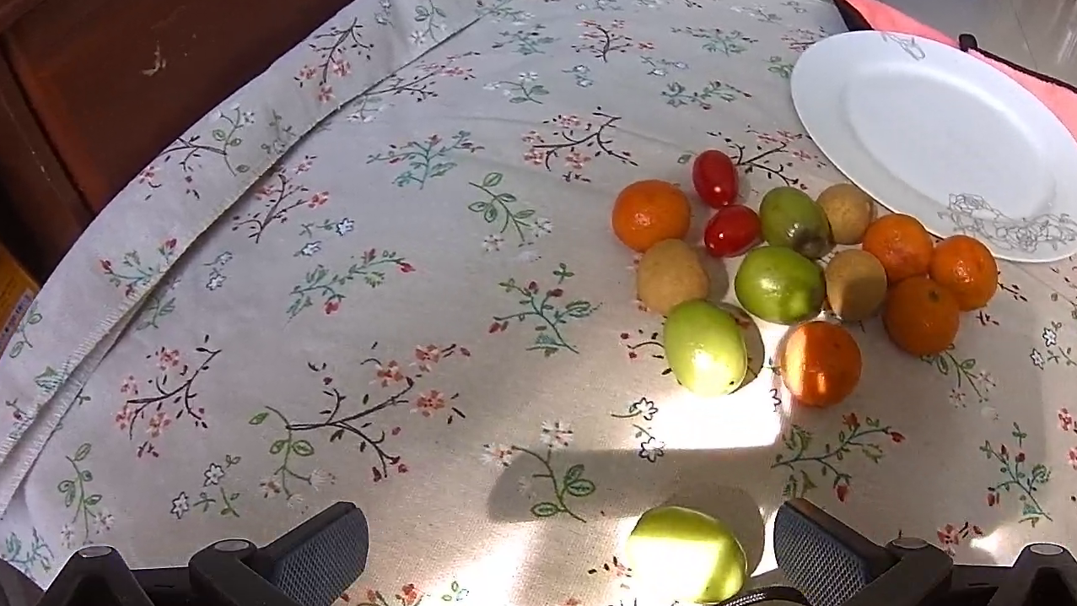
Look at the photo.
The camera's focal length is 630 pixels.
Tell me how far it is between the floral cloth near (368,288) and the wooden headboard near (101,29). Use a full sentence. The floral cloth near (368,288) and the wooden headboard near (101,29) are 181 mm apart.
Set the gripper width for the green fruit near (701,338): how wide is it? Use a full sentence. A gripper closing on the green fruit near (701,338) needs an opening of about 27 mm.
Which has the lower depth value, the floral cloth or the green fruit near (701,338)? Use a full sentence. When the floral cloth and the green fruit near (701,338) are compared by distance to the camera, the closer is the green fruit.
which is deeper the white plate or the wooden headboard
Use a full sentence. In terms of distance to the camera, between the white plate and the wooden headboard the larger belongs to the white plate.
